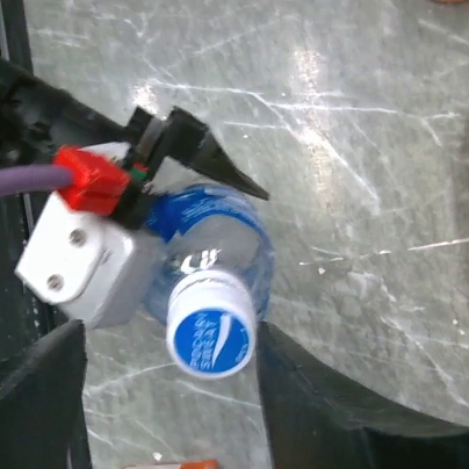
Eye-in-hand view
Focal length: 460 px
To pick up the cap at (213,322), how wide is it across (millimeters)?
roughly 29 mm

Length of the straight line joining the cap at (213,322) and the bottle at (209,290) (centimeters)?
Just about 1.1 cm.

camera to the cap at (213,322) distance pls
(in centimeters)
Around 14.5 cm.

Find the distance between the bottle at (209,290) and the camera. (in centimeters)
About 15.0 cm from the camera.

